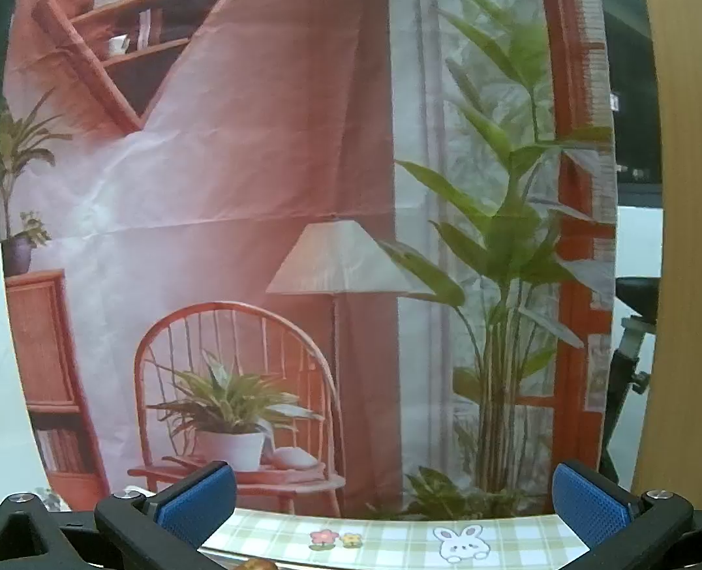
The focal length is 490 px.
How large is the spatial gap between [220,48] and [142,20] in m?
0.211

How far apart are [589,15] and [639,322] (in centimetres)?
70.8

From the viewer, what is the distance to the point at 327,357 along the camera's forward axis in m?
0.880

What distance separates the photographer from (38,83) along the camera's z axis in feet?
2.866

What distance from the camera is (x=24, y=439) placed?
109.8 centimetres

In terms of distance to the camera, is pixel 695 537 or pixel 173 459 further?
pixel 173 459

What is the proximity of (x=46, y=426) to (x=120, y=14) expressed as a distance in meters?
0.927

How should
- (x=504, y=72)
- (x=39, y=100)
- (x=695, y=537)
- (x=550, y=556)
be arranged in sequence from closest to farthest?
(x=695, y=537) < (x=550, y=556) < (x=504, y=72) < (x=39, y=100)

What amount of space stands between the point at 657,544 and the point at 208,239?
88.2cm

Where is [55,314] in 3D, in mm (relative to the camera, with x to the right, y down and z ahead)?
(-644, 42, 920)

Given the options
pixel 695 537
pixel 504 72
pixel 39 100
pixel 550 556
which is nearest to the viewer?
pixel 695 537

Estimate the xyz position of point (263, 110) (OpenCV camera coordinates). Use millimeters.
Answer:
(-162, -317, 837)

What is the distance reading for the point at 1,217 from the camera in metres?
0.911

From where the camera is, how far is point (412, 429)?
88.5 centimetres

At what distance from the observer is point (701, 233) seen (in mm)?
578

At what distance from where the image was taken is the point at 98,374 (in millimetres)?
928

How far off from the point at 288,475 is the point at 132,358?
398 millimetres

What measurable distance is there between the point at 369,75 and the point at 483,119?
214 millimetres

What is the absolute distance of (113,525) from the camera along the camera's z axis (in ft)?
0.236

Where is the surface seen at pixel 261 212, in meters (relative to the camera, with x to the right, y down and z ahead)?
(-0.161, -0.131, 0.859)

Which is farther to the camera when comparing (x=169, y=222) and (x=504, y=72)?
(x=169, y=222)

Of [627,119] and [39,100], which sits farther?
[627,119]

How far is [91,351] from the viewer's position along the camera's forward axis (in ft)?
3.028
